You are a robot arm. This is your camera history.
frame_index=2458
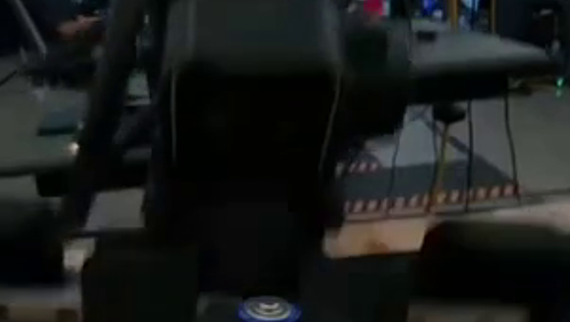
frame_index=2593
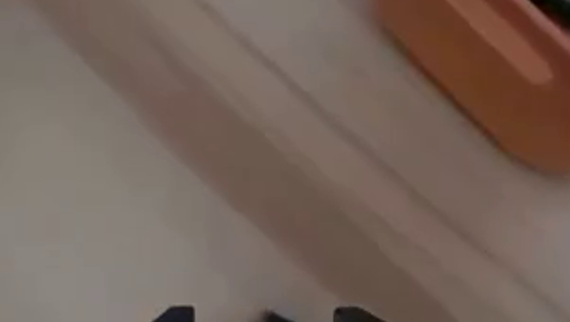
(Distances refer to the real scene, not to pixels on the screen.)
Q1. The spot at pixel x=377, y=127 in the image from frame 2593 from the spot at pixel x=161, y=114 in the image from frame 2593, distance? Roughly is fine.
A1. About 8cm.

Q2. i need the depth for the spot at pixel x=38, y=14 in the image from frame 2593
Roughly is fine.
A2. About 24cm.

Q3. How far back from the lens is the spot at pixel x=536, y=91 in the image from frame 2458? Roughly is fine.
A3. About 445cm.

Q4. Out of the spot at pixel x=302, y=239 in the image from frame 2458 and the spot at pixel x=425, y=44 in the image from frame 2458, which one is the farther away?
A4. The spot at pixel x=425, y=44 in the image from frame 2458.

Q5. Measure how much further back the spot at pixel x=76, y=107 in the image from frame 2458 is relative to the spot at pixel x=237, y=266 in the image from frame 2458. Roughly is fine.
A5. About 90cm.

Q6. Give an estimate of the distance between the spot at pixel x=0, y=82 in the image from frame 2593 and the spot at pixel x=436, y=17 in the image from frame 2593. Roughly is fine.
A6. About 16cm.

